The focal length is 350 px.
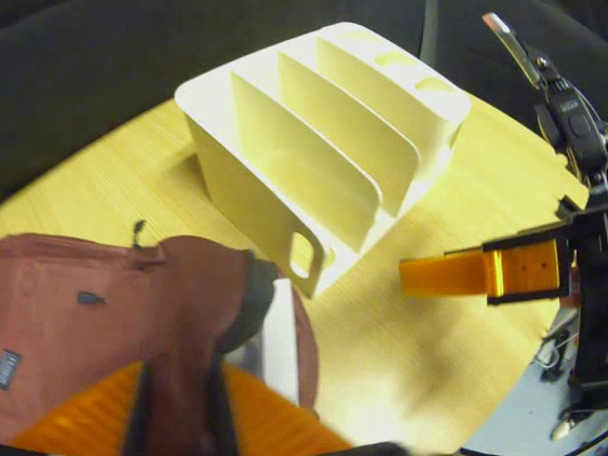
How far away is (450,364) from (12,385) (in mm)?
528

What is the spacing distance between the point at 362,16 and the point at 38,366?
40.64 inches

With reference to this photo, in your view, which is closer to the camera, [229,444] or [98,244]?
[229,444]

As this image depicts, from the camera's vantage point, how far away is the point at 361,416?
354mm

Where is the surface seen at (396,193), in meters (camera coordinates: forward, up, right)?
(0.473, 0.052, 0.133)

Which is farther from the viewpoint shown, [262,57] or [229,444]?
[262,57]

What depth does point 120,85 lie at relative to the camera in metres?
0.492

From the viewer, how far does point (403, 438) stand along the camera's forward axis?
1.123ft

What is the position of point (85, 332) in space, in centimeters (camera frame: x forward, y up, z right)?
(30.4, -13.3, -22.8)

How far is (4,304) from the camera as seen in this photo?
0.908 ft

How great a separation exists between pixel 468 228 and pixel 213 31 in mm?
571

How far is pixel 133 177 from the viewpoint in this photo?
1.747 feet

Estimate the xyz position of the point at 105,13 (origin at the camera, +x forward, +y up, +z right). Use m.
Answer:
(0.353, 0.367, -0.247)

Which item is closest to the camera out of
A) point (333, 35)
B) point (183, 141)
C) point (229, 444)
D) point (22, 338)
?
point (229, 444)

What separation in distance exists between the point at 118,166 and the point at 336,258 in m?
0.416

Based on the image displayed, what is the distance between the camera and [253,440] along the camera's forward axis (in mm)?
85

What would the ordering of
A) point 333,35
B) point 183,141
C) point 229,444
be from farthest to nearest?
point 183,141, point 333,35, point 229,444

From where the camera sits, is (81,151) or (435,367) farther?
(81,151)

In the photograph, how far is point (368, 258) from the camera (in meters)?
0.473

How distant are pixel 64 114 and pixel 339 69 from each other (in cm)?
45.8

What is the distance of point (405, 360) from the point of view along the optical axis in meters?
0.397

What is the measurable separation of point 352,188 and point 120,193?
37.7 centimetres

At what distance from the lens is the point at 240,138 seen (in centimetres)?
49.2
